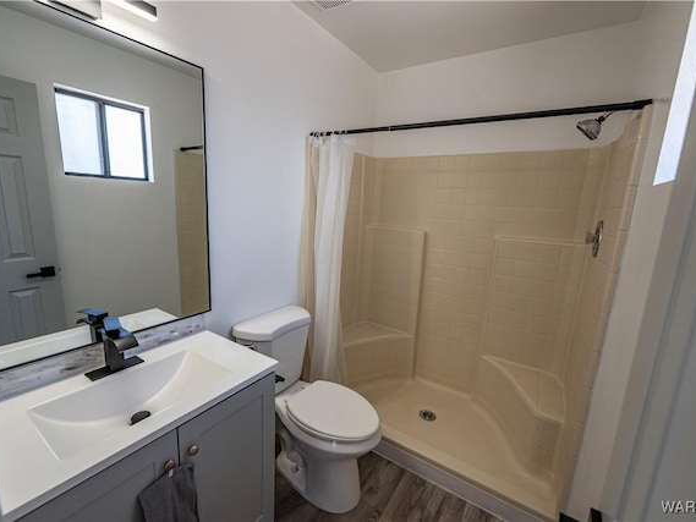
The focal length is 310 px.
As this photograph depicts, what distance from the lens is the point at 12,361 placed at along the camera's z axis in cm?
90

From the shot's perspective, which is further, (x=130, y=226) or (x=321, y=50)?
(x=321, y=50)

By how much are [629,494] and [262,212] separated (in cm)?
155

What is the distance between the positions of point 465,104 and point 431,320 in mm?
1558

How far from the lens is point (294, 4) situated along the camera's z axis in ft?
5.22

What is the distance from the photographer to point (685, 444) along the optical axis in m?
0.39

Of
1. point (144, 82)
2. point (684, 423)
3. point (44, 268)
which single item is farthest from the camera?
point (144, 82)

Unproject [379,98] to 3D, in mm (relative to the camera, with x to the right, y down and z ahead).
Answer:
(244, -1267, 2438)

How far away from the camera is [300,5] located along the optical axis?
1.60 m

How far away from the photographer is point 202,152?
1308 mm

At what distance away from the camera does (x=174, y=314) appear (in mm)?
1305

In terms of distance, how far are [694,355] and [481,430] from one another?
1998mm

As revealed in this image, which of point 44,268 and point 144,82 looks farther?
point 144,82

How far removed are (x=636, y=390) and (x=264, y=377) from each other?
1.01 m

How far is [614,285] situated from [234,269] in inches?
63.2

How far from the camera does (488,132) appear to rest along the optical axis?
2084 millimetres

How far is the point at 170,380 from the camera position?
116 centimetres

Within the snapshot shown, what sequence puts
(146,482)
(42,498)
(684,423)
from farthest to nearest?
(146,482) > (42,498) > (684,423)

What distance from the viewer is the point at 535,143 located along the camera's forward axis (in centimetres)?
197

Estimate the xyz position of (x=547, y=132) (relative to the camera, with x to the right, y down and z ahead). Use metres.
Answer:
(1.20, -0.78, 1.93)

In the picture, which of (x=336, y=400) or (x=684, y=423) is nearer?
(x=684, y=423)

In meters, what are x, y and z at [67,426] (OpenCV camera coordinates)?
(-0.83, 0.49, 0.90)

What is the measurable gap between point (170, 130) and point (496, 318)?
218 centimetres
